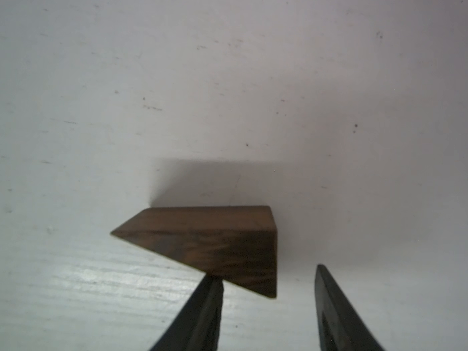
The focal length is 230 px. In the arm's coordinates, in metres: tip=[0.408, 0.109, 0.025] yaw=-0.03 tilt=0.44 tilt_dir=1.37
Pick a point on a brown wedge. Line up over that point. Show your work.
Brown wedge: at (219, 242)
Where the gripper would land: (264, 278)
Gap right in the picture ≈ -0.018 m
Gap up in the picture ≈ 0.019 m
Picture right, in the arm's axes = (cos(yaw), sin(yaw)) = (cos(-0.03), sin(-0.03)) = (1.000, -0.030)
Picture up, in the arm's axes = (-sin(yaw), cos(yaw)) = (0.030, 1.000)
Move = gap right * picture right + gap up * picture up = -0.018 * (1.000, -0.030) + 0.019 * (0.030, 1.000) = (-0.017, 0.020) m
New position = tip + move = (0.408, 0.109) + (-0.017, 0.020) = (0.391, 0.129) m
Length of the move = sqrt((-0.017)^2 + 0.020^2) = 0.026 m
Lined up before the move (within 0.02 m)? 0.026 >= 0.02, so no
